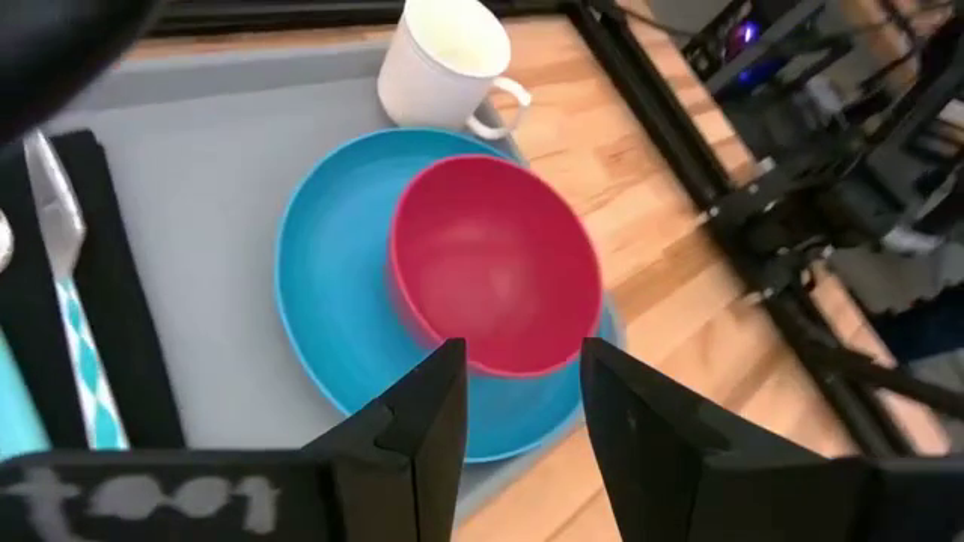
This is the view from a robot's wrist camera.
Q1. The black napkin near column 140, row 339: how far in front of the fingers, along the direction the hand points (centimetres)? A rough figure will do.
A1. about 14 centimetres

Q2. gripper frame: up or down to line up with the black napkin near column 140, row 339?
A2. down

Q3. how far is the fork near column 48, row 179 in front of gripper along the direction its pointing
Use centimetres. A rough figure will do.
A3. about 18 centimetres

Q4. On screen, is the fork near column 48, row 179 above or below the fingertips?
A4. above

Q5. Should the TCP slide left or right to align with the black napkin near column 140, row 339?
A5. left

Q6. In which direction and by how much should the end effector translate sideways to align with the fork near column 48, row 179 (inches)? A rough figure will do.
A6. left 10 inches

